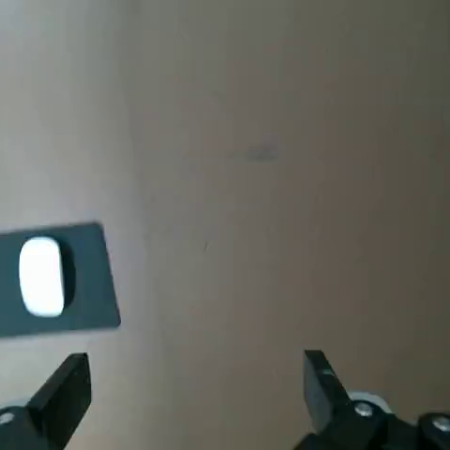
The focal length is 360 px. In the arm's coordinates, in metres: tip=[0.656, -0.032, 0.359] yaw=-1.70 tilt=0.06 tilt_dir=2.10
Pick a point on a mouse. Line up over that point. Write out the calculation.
Mouse: at (41, 274)
Spot straight below the gripper: (226, 226)
Offset right in the image ~ -0.261 m
Offset up in the image ~ -0.063 m
Image right, in the arm's axes = (cos(yaw), sin(yaw)) = (cos(-1.70), sin(-1.70)) = (-0.129, -0.992)
Image up, in the arm's axes = (-sin(yaw), cos(yaw)) = (0.992, -0.129)
Move = offset right * image right + offset up * image up = -0.261 * (-0.129, -0.992) + (-0.063) * (0.992, -0.129) = (-0.029, 0.267) m
New position = tip + move = (0.656, -0.032) + (-0.029, 0.267) = (0.627, 0.235) m
Distance to move = sqrt((-0.029)**2 + 0.267**2) = 0.269 m
Already lined up (within 0.02 m)? 0.269 >= 0.02, so no
